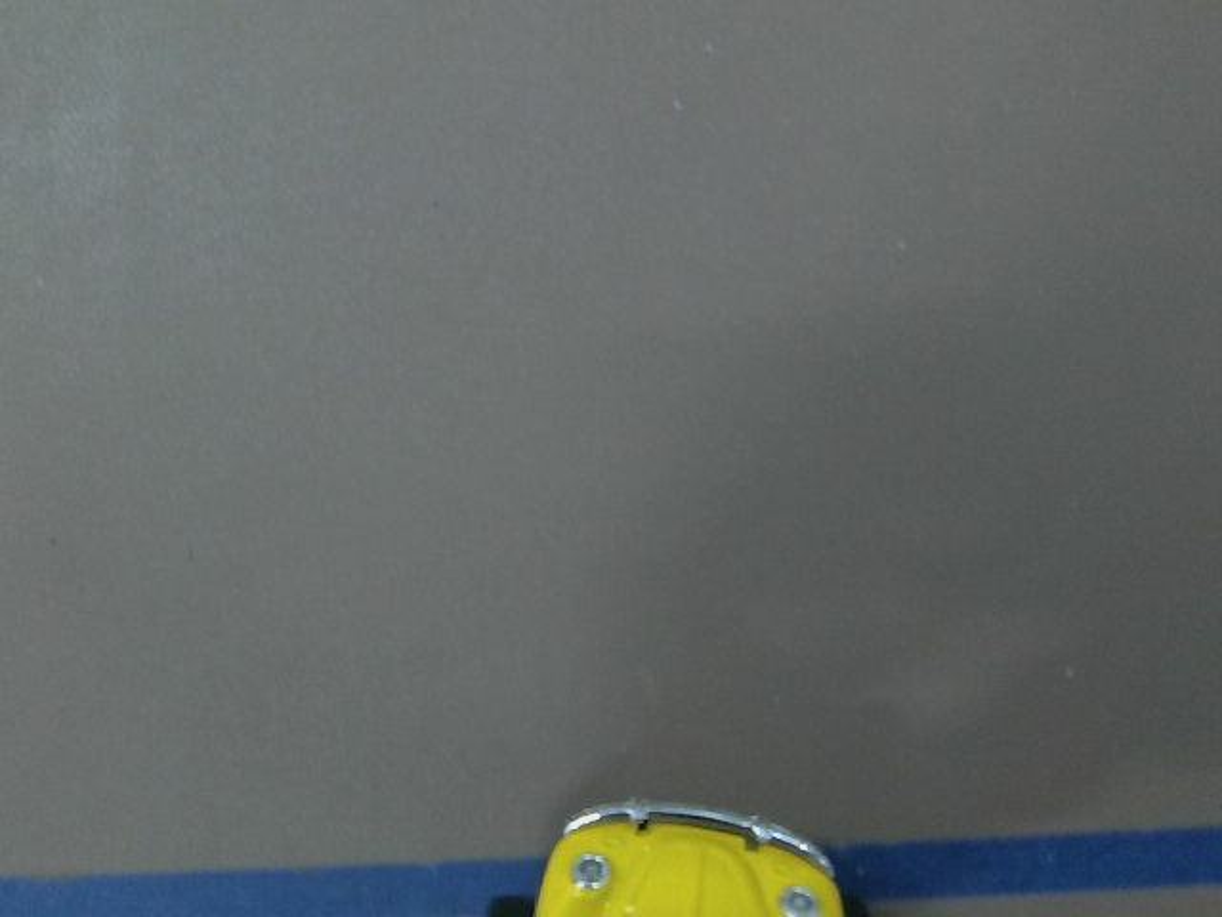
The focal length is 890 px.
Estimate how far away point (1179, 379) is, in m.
0.164
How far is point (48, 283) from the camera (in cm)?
17.5
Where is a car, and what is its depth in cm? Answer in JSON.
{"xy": [634, 858], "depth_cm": 13.8}
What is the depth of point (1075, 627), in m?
0.160
